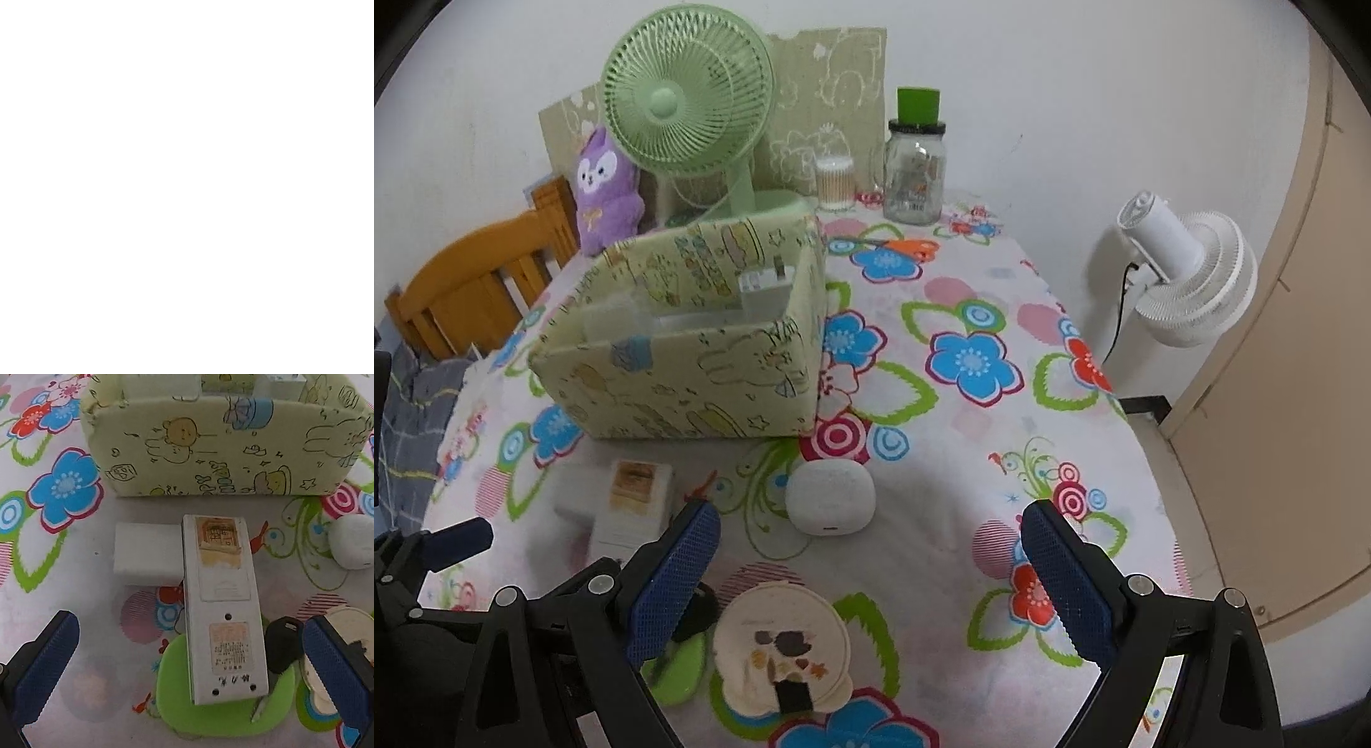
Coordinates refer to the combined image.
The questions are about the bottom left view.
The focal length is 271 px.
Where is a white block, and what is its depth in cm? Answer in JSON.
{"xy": [146, 554], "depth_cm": 17.6}
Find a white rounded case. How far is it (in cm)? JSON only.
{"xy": [356, 541], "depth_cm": 18.6}
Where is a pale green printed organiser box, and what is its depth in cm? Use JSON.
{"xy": [225, 448], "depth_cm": 16.4}
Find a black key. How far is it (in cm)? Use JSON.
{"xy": [281, 644], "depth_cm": 16.2}
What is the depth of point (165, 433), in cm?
15.0
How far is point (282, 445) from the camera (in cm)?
16.1
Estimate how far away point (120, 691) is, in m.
0.159
